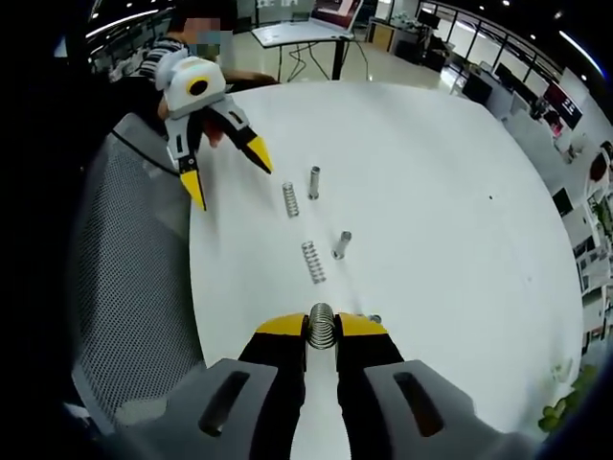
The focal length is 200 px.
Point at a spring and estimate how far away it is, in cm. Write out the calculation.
Location: (313, 264)
Opposite edges: (306, 243), (320, 281)
Apparent size = sqrt((320 - 306)**2 + (281 - 243)**2) = 40 px
Physical size ~ 5.3 cm
Distance from the camera = focal length * physical size / apparent size = 200 * 5.3 / 40 = 26.5 cm
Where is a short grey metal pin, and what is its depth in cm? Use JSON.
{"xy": [346, 237], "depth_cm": 20.7}
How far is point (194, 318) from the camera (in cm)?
23.0
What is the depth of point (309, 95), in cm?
44.8
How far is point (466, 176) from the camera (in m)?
0.352
